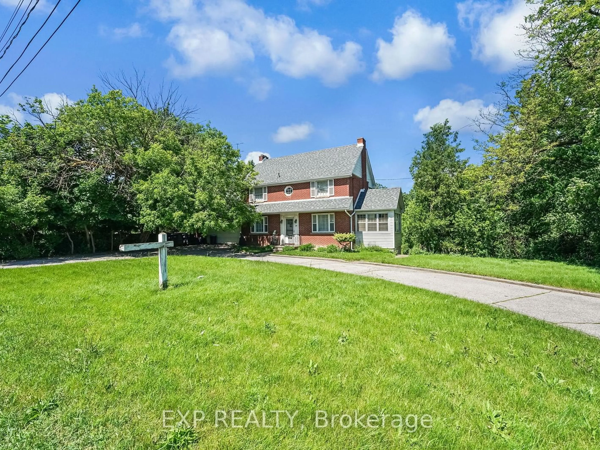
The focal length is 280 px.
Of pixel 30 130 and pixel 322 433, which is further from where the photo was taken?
pixel 30 130

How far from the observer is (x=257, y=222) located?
21502 mm

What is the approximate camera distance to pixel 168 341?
375 cm

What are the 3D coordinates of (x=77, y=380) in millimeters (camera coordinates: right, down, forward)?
(-2223, 1551, 2763)

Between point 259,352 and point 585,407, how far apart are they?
332 centimetres

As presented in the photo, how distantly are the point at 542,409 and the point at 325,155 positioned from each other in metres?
22.8

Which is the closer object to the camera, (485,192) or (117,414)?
(117,414)

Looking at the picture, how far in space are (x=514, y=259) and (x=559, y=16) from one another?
1143 centimetres

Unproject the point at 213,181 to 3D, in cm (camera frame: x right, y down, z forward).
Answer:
(-498, -250, 1597)

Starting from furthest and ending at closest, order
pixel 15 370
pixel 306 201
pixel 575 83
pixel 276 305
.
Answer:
pixel 306 201 > pixel 575 83 > pixel 276 305 > pixel 15 370

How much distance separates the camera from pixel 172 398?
99.9 inches

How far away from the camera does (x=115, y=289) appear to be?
6535 mm

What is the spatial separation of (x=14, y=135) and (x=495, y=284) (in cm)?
2374

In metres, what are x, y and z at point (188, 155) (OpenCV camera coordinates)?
(-6.78, -4.21, 16.92)

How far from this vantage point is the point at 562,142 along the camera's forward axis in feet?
46.6

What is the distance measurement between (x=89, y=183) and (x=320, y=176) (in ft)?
48.0

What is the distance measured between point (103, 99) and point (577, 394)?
21.0 m

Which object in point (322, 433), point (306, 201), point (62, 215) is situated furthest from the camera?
point (306, 201)

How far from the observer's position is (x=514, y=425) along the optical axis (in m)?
2.37

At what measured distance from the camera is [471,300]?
6.82m

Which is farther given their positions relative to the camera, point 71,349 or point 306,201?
point 306,201

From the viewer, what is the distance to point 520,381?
3.09 meters

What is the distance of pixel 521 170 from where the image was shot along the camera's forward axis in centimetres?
1527
